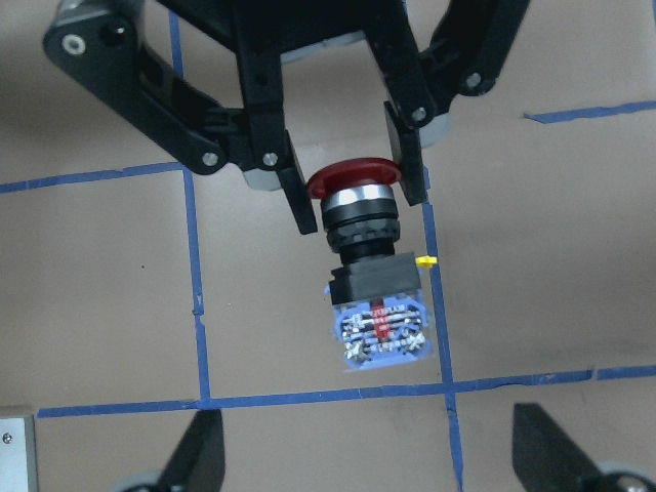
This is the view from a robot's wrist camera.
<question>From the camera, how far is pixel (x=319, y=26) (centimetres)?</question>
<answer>13.3 cm.</answer>
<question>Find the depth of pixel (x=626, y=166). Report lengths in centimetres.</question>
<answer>44.7 cm.</answer>
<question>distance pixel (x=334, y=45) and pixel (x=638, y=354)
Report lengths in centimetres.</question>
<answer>43.7 cm.</answer>
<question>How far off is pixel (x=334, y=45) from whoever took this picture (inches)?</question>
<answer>5.5 in.</answer>
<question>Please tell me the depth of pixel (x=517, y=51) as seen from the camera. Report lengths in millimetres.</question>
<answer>465 mm.</answer>
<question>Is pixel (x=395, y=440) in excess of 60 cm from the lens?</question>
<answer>No.</answer>
